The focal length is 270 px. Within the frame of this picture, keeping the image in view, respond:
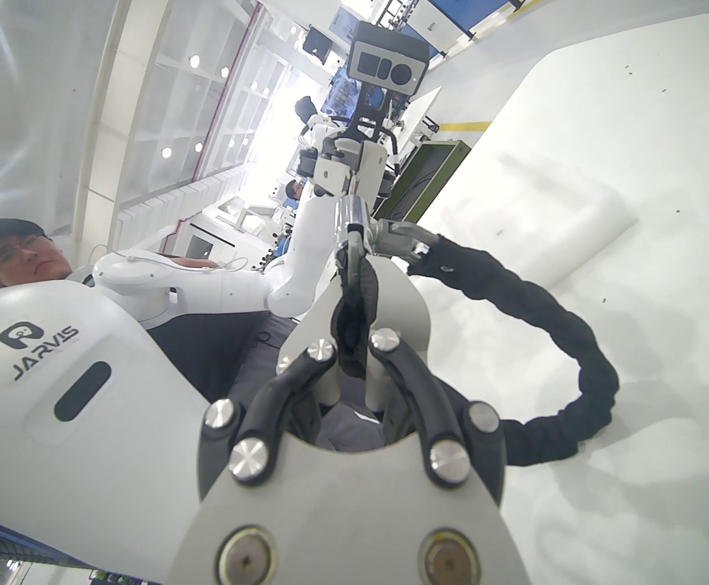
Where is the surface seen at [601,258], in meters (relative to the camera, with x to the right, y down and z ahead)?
(0.256, -0.025, 0.263)

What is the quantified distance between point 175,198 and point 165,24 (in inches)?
113.02

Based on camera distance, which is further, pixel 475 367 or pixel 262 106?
pixel 262 106

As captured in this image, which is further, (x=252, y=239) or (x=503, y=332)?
(x=252, y=239)

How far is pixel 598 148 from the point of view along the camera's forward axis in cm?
31.6

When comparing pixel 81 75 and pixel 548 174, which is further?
pixel 81 75

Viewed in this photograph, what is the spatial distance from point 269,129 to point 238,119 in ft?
2.287

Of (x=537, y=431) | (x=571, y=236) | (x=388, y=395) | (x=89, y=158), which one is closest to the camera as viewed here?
(x=388, y=395)

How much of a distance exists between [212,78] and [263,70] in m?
1.189

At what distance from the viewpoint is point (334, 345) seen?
90 mm

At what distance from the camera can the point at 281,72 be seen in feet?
18.018

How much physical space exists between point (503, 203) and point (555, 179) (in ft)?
0.338

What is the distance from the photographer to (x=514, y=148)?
18.55 inches

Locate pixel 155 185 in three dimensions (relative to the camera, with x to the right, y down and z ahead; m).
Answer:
(-3.802, -1.863, 4.901)

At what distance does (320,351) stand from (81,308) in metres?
0.366

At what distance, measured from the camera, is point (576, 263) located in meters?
0.275

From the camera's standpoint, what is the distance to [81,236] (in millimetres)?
4023

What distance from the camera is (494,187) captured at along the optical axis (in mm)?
444

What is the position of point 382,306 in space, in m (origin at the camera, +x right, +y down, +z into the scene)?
(0.011, 0.009, 0.100)

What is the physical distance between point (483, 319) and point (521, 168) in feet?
0.771

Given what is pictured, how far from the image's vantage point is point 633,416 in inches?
7.39

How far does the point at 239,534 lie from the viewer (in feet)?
0.154

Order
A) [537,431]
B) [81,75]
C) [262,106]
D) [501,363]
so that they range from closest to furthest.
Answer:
1. [537,431]
2. [501,363]
3. [81,75]
4. [262,106]
